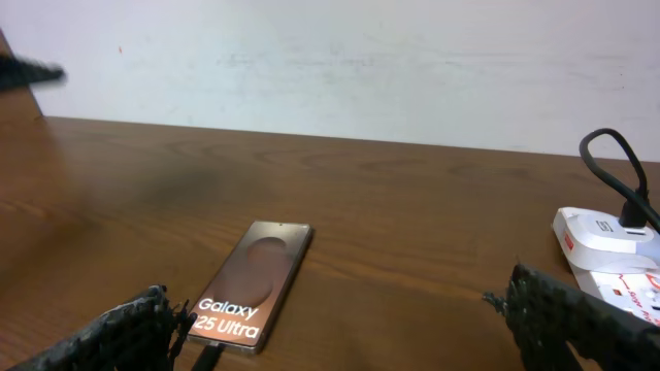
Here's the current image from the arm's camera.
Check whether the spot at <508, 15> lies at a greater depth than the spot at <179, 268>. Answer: yep
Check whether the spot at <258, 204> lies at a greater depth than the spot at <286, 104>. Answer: nope
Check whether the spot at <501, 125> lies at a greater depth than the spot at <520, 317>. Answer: yep
